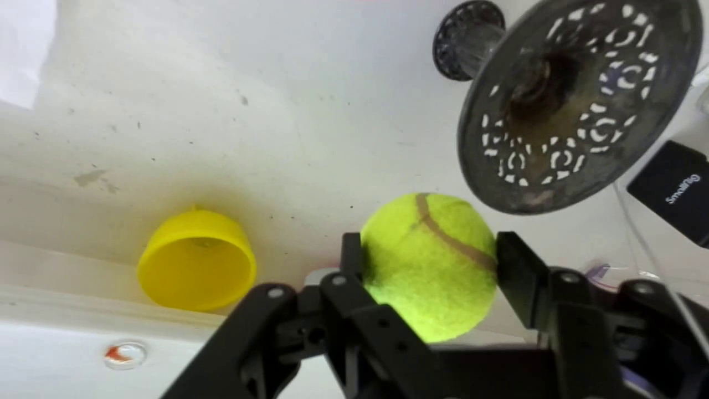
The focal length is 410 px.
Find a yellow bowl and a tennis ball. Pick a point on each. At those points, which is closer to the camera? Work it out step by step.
Yellow bowl: at (198, 264), depth: about 23.8 cm
Tennis ball: at (429, 276), depth: about 14.4 cm
Comparison: 14.4 < 23.8
Closer: tennis ball
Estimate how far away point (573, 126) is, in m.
0.170
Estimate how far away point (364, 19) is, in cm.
19.1
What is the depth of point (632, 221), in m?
0.334
